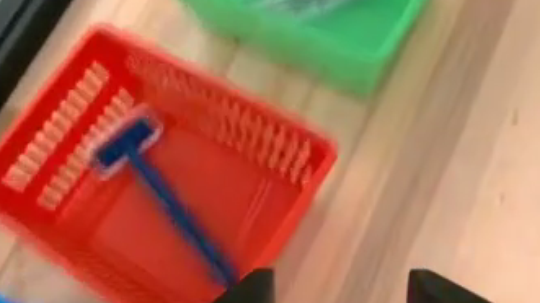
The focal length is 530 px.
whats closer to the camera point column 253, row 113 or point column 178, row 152 Point column 253, row 113
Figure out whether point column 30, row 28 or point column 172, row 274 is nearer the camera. Point column 172, row 274
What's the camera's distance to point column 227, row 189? Approx. 29.3 cm
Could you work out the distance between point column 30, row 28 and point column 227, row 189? Approx. 17.6 cm
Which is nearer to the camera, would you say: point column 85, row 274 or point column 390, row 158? Point column 85, row 274
